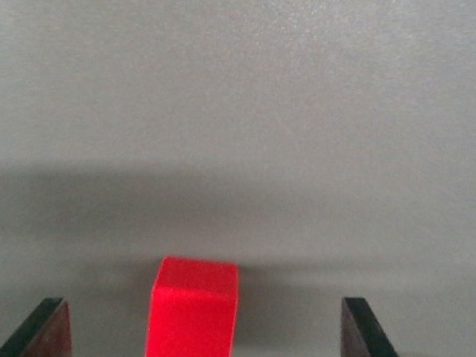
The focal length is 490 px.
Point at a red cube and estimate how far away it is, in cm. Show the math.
Pixel: (194, 293)
Opposite edges: (151, 311), (235, 320)
Size in the image = sqrt((235 - 151)^2 + (320 - 311)^2) = 84 px
Real size: about 3.4 cm
Distance = focal length * real size / size in the image = 490 * 3.4 / 84 = 19.8 cm
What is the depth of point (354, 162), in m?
0.23
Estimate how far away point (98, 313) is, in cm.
23.5
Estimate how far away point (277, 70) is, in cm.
22.1
